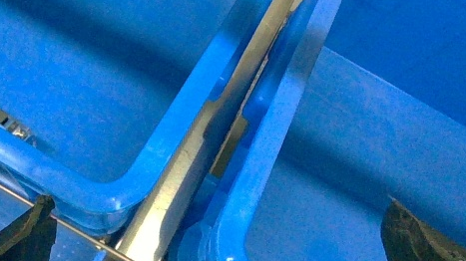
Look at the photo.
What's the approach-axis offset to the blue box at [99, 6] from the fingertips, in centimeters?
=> About 35.0 cm, forward only.
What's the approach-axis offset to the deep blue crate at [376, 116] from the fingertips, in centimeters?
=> About 32.8 cm, forward only.
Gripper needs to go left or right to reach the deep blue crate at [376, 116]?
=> My answer: right.
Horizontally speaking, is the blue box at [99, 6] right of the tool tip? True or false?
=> false
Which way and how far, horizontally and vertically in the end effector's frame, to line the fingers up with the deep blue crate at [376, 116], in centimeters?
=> Move 20.9 cm to the right and 14.5 cm down.
